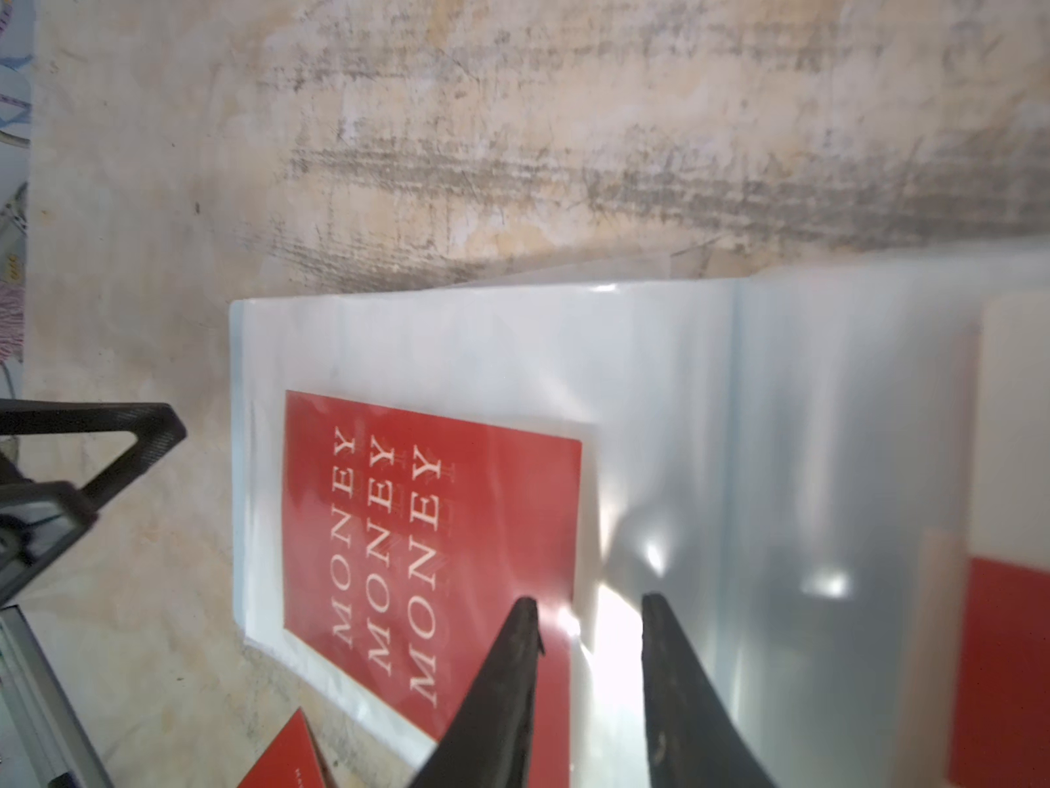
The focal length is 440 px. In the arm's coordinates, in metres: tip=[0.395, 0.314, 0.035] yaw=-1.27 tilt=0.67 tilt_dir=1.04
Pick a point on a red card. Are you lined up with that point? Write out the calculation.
Red card: at (429, 507)
Going straight down, the gripper lands at: (623, 594)
Error right in the image ≈ -0.066 m
Error up in the image ≈ 0.013 m
Image right, in the arm's axes = (cos(yaw), sin(yaw)) = (cos(-1.27), sin(-1.27)) = (0.296, -0.955)
Image up, in the arm's axes = (-sin(yaw), cos(yaw)) = (0.955, 0.296)
Move = error right × image right + error up × image up = -0.066 × (0.296, -0.955) + 0.013 × (0.955, 0.296) = (-0.007, 0.067) m
Goal = tip + move = (0.395, 0.314) + (-0.007, 0.067) = (0.388, 0.381) m
Length of the move = √((-0.007)² + 0.067²) = 0.067 m
Lined up (within 0.02 m)? 0.067 ≥ 0.02, so no
